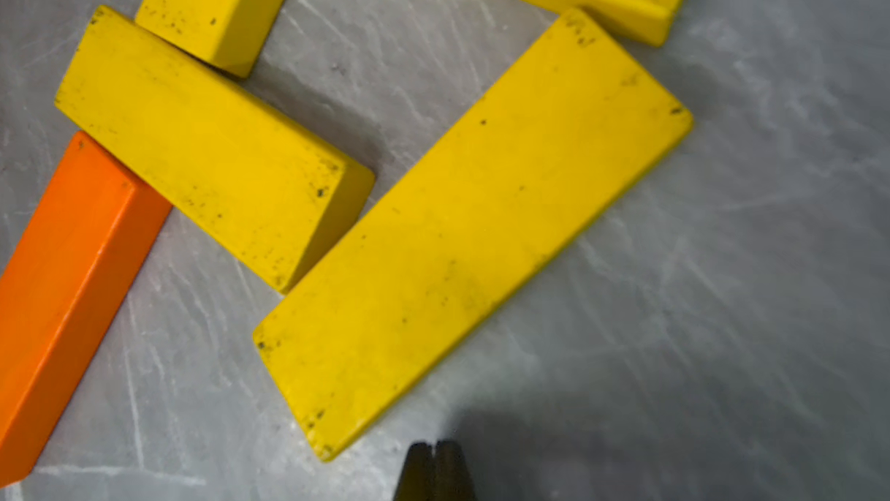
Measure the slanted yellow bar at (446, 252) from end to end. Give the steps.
Real size: about 9.0 cm
Endpoints: (290, 409), (637, 62)
Apparent size = sqrt((637 - 290)^2 + (409 - 62)^2) = 491 px
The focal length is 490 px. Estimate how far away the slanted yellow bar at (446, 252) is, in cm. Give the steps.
Distance = focal length * real size / apparent size = 490 * 9.0 / 491 = 9.0 cm
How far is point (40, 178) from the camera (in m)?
0.16
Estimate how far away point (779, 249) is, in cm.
8.7
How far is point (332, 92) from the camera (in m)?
0.12
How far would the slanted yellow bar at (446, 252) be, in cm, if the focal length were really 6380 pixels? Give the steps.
Distance = focal length * real size / apparent size = 6380 * 9.0 / 491 = 116.9 cm
